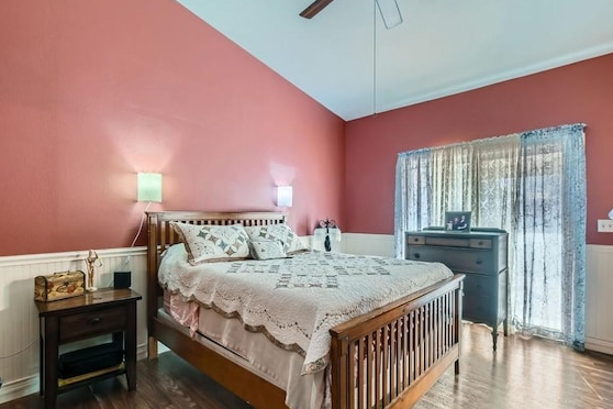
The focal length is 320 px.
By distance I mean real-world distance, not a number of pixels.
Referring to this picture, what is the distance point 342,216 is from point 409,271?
2.86m

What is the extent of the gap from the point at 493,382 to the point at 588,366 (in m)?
0.99

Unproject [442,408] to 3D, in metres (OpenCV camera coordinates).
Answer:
(0.92, 1.37, 2.07)

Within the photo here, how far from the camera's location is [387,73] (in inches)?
147

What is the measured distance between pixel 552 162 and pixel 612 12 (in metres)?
1.27

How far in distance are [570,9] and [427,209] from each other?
230 cm

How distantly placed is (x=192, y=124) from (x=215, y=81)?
58 centimetres

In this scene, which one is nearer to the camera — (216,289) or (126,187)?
(216,289)

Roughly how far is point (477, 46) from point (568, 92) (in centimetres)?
102

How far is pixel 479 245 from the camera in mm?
3154

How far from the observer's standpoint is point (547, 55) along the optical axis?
307 centimetres

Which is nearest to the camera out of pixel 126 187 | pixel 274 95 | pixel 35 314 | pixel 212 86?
pixel 35 314

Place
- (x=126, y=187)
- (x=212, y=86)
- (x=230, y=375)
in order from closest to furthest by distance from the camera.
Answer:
1. (x=230, y=375)
2. (x=126, y=187)
3. (x=212, y=86)

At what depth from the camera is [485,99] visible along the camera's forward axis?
3.65 metres

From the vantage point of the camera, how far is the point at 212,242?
9.07ft

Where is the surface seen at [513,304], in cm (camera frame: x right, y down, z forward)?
(225, 108, 336)

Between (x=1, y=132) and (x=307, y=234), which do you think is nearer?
(x=1, y=132)

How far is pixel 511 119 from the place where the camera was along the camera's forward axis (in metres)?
3.46

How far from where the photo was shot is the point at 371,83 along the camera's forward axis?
13.2 feet

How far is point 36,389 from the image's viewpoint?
2.36 metres

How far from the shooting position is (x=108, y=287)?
106 inches

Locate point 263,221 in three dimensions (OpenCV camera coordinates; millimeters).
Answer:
(-521, 210, 3828)

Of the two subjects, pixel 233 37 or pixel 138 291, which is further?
pixel 233 37
